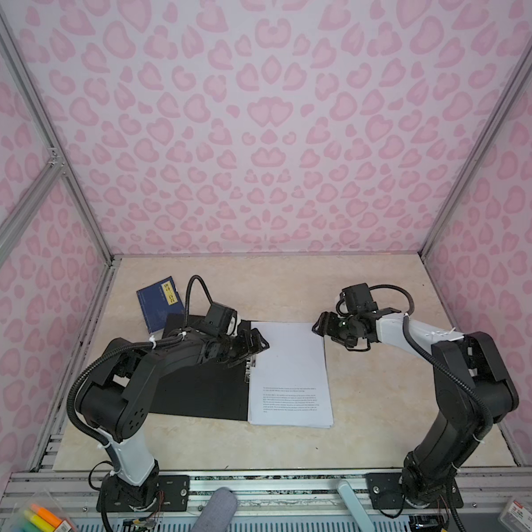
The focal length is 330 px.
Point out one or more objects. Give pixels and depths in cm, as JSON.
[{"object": "red folder black inside", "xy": [224, 393], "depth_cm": 89.2}]
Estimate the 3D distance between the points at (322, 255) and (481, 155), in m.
0.553
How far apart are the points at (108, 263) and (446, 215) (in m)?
1.211
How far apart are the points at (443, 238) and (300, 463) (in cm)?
89.5
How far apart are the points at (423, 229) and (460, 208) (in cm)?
14.7
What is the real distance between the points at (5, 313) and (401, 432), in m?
1.009
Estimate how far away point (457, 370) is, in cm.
49.4
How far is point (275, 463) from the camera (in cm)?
79.4
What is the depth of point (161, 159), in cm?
98.6
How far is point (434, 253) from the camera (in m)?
1.220
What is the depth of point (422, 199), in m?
1.087
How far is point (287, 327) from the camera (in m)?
1.027
